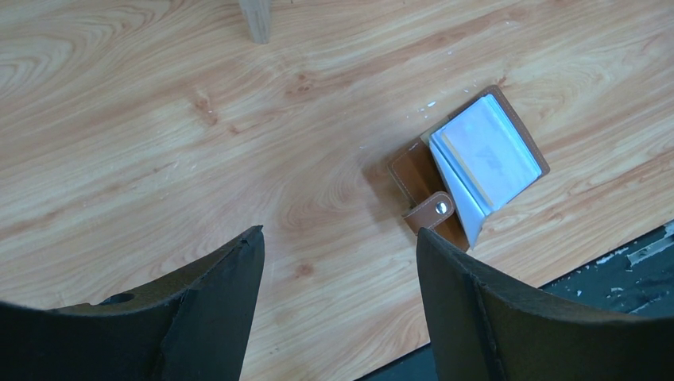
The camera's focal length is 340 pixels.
3D dist the spot at x=198, y=40 to the spot at x=296, y=298: 0.248 m
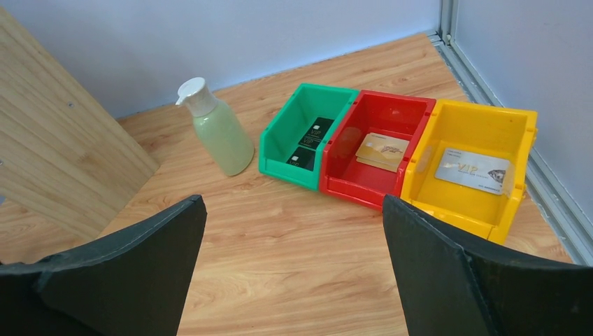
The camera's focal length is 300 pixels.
3D dist the spot at x=163, y=133 to the spot at x=375, y=202: 0.560 m
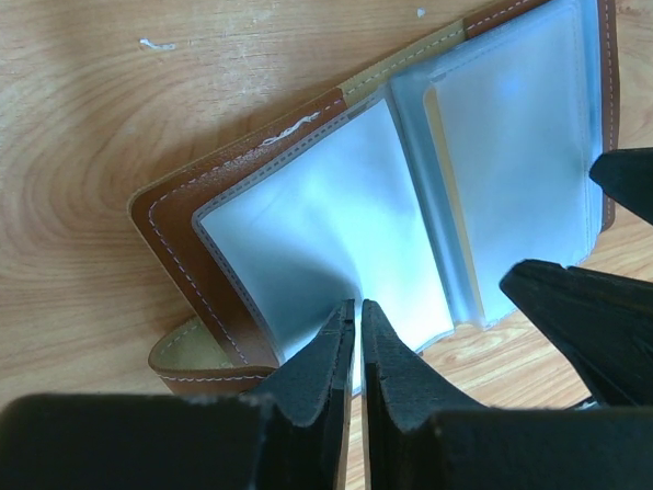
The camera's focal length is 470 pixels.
3D dist the spot at x=121, y=70 to the spot at x=386, y=196: 0.072 m
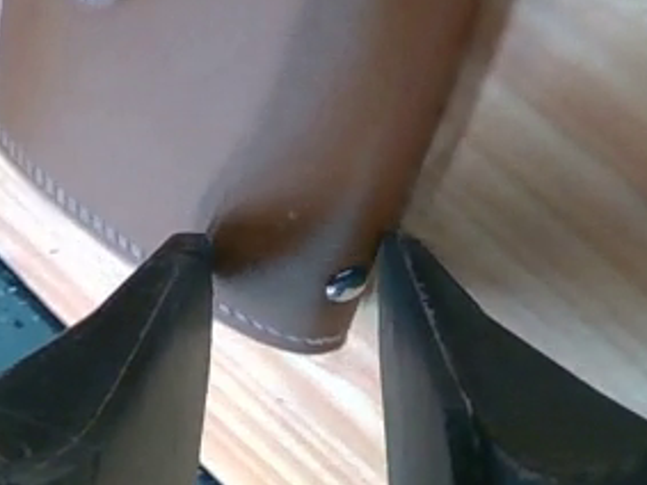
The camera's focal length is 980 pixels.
3D dist the spot at x=314, y=236 to the spot at x=558, y=88: 0.043 m
